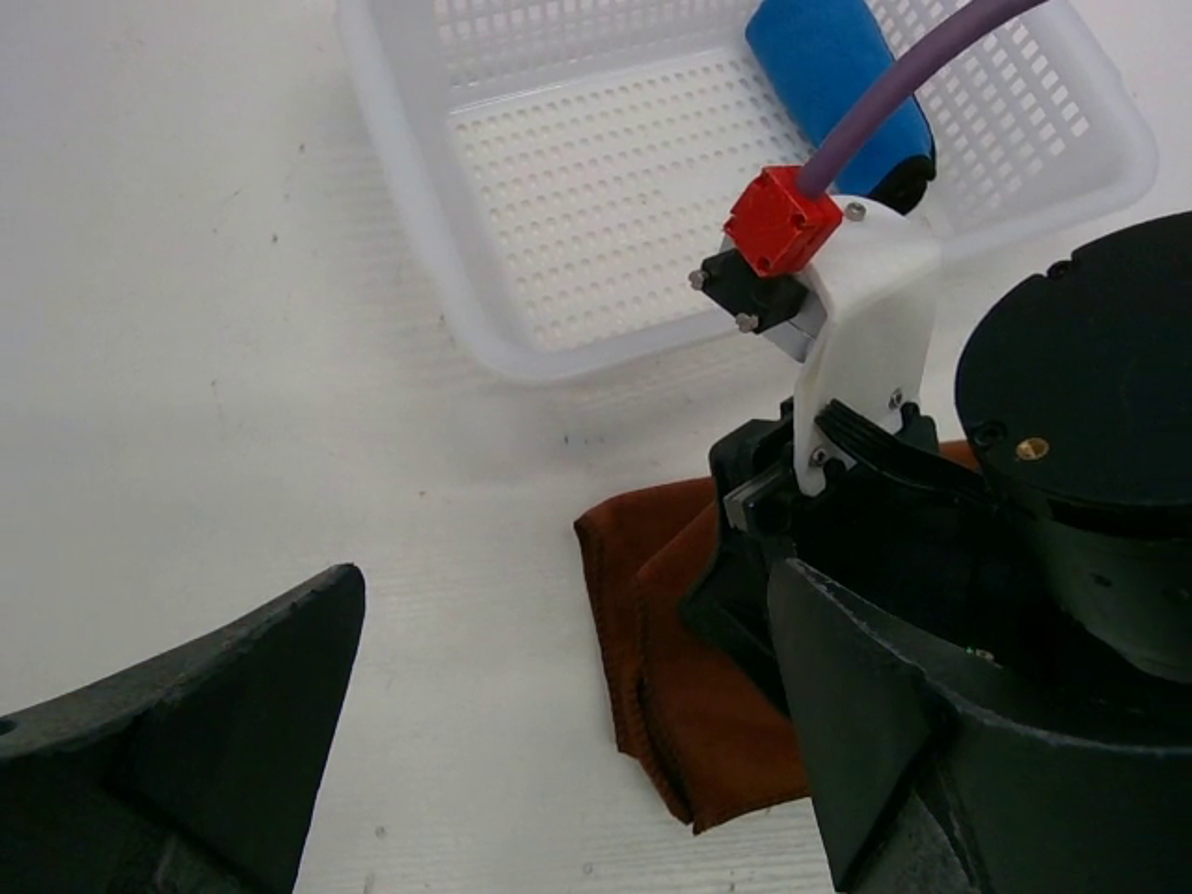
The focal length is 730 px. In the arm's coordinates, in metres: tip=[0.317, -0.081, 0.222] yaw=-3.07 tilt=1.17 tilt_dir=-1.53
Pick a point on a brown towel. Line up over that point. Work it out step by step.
Brown towel: at (717, 753)
Spot straight below the gripper: (554, 647)
Gap right in the image: about 0.075 m
Gap up in the image: about -0.047 m
Image right, in the arm's axes = (cos(yaw), sin(yaw)) = (cos(-3.07), sin(-3.07)) = (-0.997, -0.072)
Image up, in the arm's axes = (-sin(yaw), cos(yaw)) = (0.072, -0.997)
Move = gap right * image right + gap up * image up = 0.075 * (-0.997, -0.072) + (-0.047) * (0.072, -0.997) = (-0.078, 0.041) m
Target = tip + move = (0.317, -0.081) + (-0.078, 0.041) = (0.239, -0.040) m
Distance to move = sqrt((-0.078)^2 + 0.041^2) = 0.088 m
Lined up before the move (within 0.02 m)? 0.088 >= 0.02, so no
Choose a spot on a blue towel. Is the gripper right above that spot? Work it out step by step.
Blue towel: at (822, 51)
Spot straight below the gripper: (554, 647)
Gap right in the image: about 0.148 m
Gap up in the image: about 0.332 m
Image right, in the arm's axes = (cos(yaw), sin(yaw)) = (cos(-3.07), sin(-3.07)) = (-0.997, -0.072)
Image up, in the arm's axes = (-sin(yaw), cos(yaw)) = (0.072, -0.997)
Move = gap right * image right + gap up * image up = 0.148 * (-0.997, -0.072) + 0.332 * (0.072, -0.997) = (-0.124, -0.342) m
Target = tip + move = (0.317, -0.081) + (-0.124, -0.342) = (0.193, -0.423) m
Distance to move = sqrt((-0.124)^2 + (-0.342)^2) = 0.364 m
Lined up (within 0.02 m)? 0.364 >= 0.02, so no
